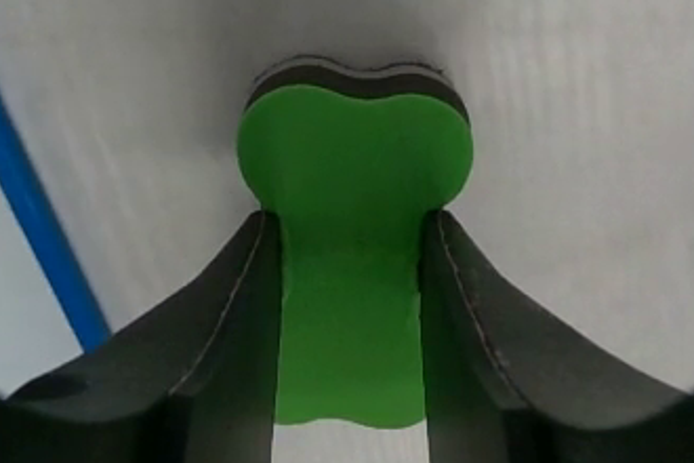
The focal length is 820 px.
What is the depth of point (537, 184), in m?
0.166
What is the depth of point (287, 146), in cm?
14.0
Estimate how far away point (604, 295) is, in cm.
18.1
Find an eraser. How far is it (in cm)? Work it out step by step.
Pixel: (356, 230)
Opposite edges: (342, 420), (358, 73)
Span in the image = sqrt((358 - 342)^2 + (420 - 73)^2) = 347 px
Actual span ≈ 6.8 cm
Distance from the camera = focal length * actual span / span in the image = 820 * 6.8 / 347 = 16.1 cm
